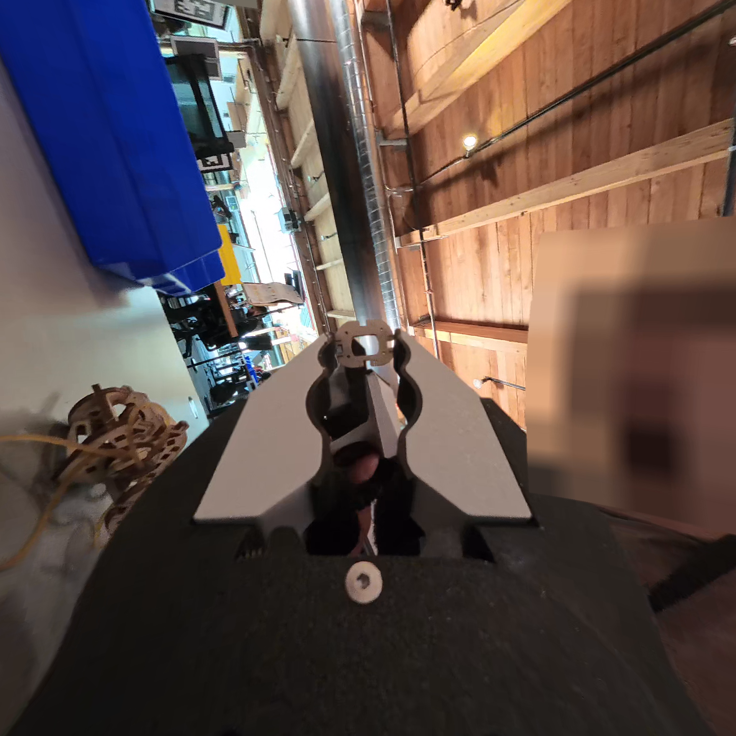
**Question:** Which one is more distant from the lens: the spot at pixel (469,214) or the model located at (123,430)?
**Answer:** the spot at pixel (469,214)

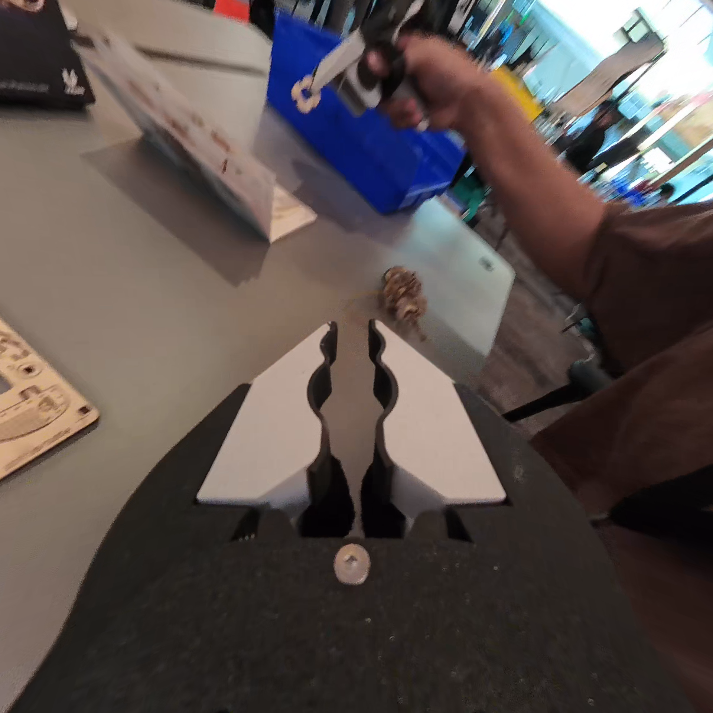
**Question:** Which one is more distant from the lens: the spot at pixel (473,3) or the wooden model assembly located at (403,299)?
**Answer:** the spot at pixel (473,3)

